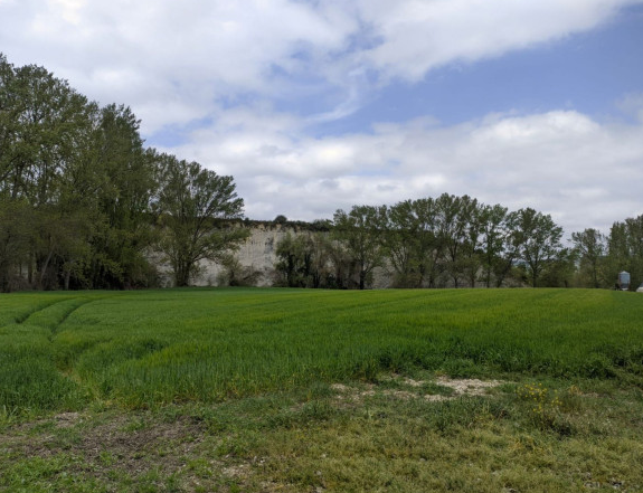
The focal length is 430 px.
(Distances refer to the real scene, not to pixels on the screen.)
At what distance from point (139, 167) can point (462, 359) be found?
45.6 metres

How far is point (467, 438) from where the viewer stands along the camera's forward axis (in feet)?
15.1

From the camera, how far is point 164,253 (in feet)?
187

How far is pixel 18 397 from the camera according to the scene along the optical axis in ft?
22.6

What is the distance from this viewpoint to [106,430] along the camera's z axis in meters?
5.38

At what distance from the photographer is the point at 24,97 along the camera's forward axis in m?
36.7

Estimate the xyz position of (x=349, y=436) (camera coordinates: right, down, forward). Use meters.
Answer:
(0.30, 2.07, 4.71)

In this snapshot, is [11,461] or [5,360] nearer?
[11,461]

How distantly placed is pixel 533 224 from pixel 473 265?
40.7 ft

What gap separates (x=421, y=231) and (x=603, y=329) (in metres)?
60.4

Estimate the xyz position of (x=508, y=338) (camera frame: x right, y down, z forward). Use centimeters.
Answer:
(438, 215, 1009)

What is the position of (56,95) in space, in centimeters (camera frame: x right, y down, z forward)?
(-2404, -1369, 3897)

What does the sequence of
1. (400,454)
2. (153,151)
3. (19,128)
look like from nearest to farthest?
(400,454) → (19,128) → (153,151)

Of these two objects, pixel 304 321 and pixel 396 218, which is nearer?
pixel 304 321

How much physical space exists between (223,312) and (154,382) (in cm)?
1248

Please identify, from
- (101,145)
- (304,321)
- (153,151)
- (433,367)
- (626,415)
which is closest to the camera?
(626,415)

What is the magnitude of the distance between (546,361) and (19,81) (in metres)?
44.4

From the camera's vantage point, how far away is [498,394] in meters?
6.65

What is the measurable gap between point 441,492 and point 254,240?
66.4m

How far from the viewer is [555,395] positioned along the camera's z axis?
6.00m

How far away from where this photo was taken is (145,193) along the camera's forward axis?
162ft

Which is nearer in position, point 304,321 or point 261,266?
point 304,321

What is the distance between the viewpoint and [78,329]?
15.0 m
